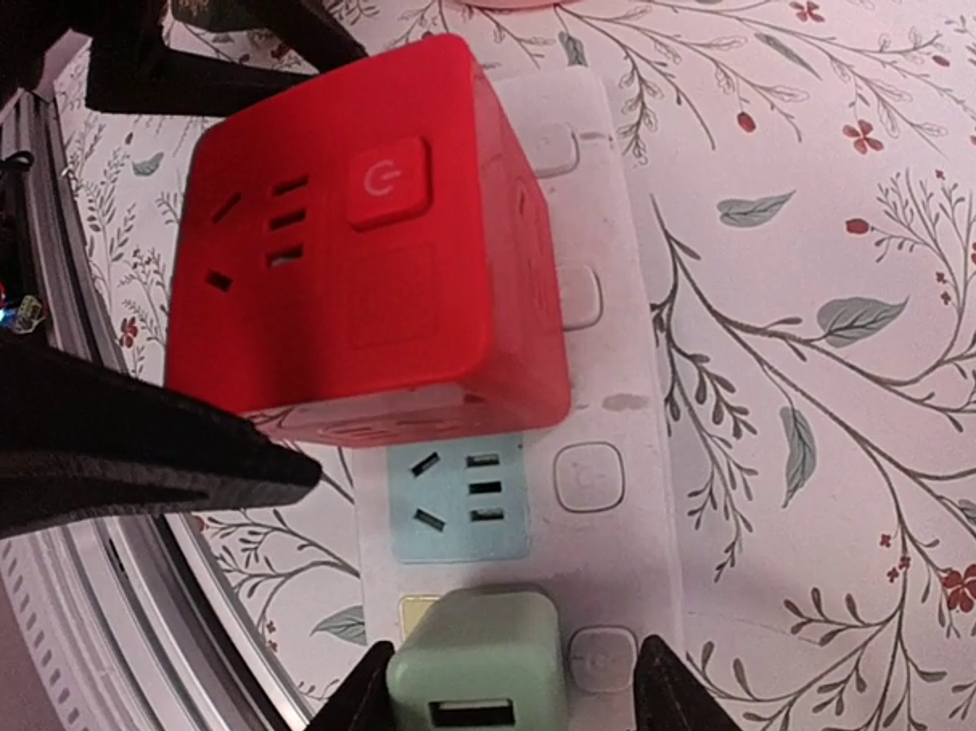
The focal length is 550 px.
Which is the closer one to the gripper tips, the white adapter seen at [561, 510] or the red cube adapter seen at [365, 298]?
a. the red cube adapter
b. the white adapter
b

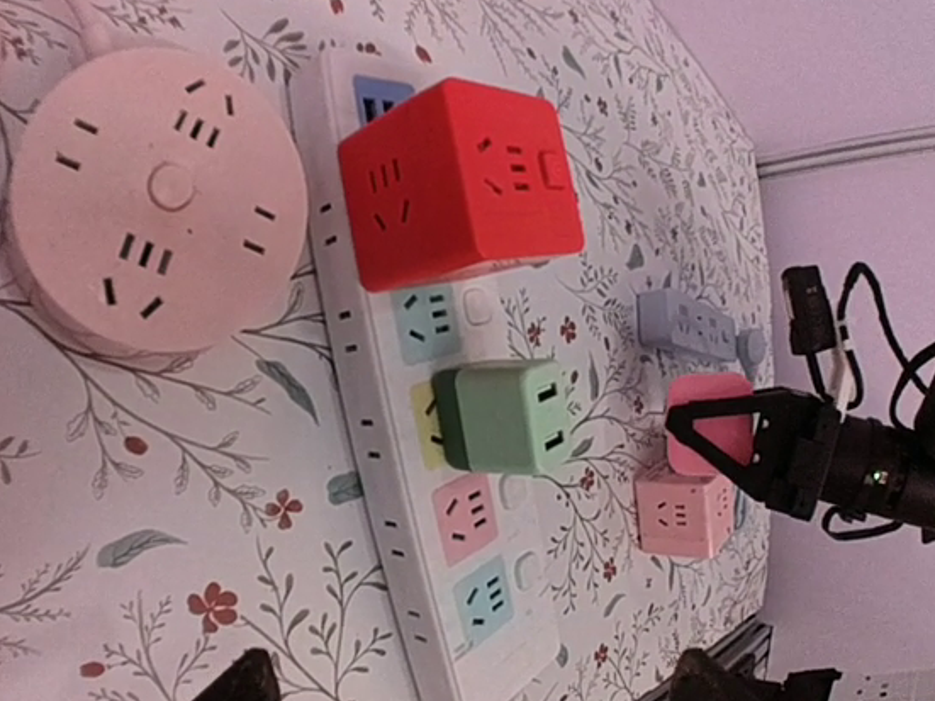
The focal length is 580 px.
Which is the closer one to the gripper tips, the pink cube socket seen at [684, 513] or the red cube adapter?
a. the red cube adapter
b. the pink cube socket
a

